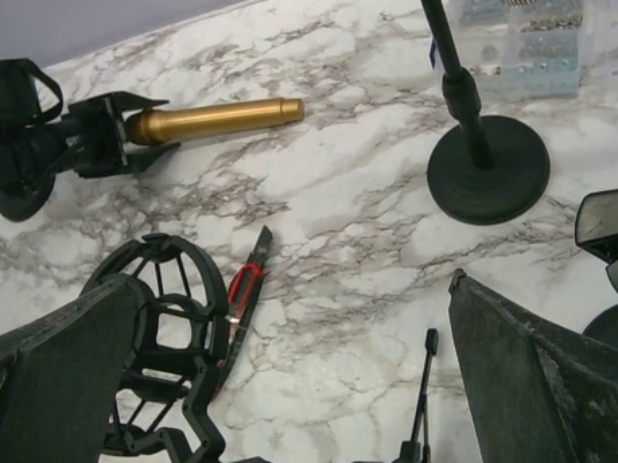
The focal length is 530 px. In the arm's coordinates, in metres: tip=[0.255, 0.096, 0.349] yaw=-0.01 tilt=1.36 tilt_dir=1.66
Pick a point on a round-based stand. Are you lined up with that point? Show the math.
Round-based stand: pixel (488, 171)
Spot straight below the gripper: (485, 414)
Gap right in the image ≈ 0.036 m
Gap up in the image ≈ 0.204 m
Image right, in the arm's axes = (cos(yaw), sin(yaw)) = (cos(-0.01), sin(-0.01)) = (1.000, -0.010)
Image up, in the arm's axes = (-sin(yaw), cos(yaw)) = (0.010, 1.000)
Move = gap right × image right + gap up × image up = 0.036 × (1.000, -0.010) + 0.204 × (0.010, 1.000) = (0.038, 0.204) m
New position = tip + move = (0.255, 0.096) + (0.038, 0.204) = (0.293, 0.300) m
Length of the move = √(0.038² + 0.204²) = 0.208 m
Lined up (within 0.02 m)? 0.208 ≥ 0.02, so no
